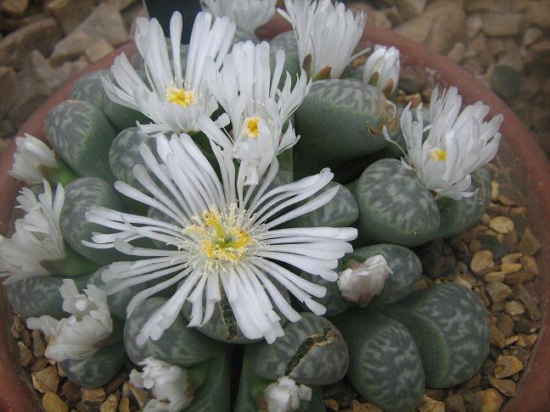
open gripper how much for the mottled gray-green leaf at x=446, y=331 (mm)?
16 millimetres or so.
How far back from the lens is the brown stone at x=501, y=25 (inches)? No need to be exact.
It's roughly 9 inches from the lens.
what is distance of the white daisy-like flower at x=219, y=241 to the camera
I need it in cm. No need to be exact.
Somewhere near 13 centimetres.
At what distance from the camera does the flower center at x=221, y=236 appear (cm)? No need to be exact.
Estimated at 13 centimetres.
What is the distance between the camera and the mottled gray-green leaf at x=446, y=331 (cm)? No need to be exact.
The camera is 14 centimetres from the mottled gray-green leaf at x=446, y=331.
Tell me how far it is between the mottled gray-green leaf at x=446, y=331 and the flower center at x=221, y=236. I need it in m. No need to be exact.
I'd say 0.04 metres.
